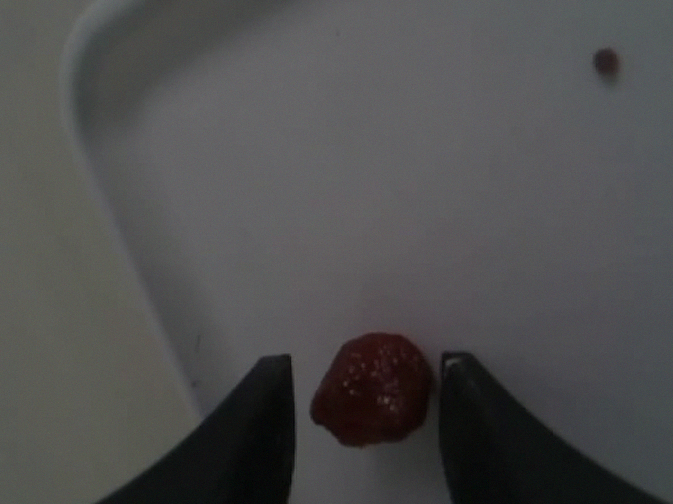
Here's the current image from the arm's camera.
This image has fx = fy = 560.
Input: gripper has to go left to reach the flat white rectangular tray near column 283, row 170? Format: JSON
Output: {"value": true}
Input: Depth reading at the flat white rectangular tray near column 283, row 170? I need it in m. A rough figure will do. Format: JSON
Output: {"value_m": 0.13}
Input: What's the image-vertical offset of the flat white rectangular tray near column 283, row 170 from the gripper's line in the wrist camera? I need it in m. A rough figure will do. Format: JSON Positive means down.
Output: {"down_m": -0.04}
